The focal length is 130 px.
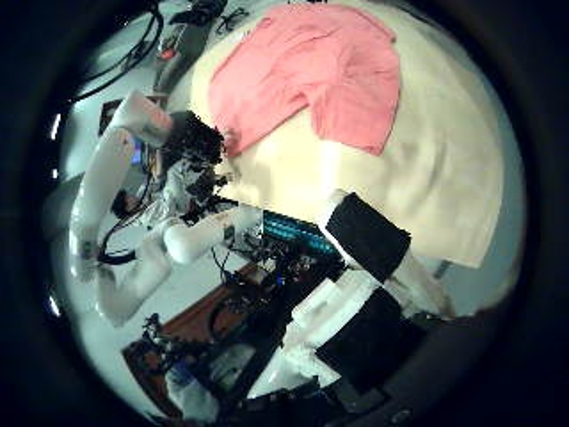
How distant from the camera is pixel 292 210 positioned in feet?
1.223

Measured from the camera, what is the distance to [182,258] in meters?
0.283

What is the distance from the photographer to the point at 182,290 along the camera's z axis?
3.974 feet

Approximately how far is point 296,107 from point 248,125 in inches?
6.60

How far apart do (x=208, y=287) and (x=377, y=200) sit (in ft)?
6.014

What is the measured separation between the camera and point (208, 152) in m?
0.303

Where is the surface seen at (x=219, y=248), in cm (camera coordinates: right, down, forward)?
(-105.3, 66.2, 214.6)

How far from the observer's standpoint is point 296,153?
1.034 ft

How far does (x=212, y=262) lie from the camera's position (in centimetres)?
177.7

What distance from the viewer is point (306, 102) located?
0.814ft

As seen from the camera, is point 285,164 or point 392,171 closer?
point 392,171

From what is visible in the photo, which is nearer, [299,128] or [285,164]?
[299,128]

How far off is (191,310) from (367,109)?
75.01 inches

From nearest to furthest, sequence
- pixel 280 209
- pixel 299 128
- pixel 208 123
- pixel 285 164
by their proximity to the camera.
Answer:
pixel 299 128 → pixel 285 164 → pixel 280 209 → pixel 208 123

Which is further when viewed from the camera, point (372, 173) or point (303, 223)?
point (303, 223)

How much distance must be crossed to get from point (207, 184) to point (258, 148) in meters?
0.182

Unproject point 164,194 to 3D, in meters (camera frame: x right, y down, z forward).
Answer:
(-1.202, -0.157, 1.103)

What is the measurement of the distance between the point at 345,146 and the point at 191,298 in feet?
6.117

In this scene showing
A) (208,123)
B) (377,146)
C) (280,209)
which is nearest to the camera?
(377,146)

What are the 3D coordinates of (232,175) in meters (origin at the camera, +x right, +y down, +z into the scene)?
(-0.159, -0.114, 0.417)

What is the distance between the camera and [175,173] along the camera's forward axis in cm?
110.0

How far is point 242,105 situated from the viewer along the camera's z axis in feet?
1.129

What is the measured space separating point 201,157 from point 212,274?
5.779ft
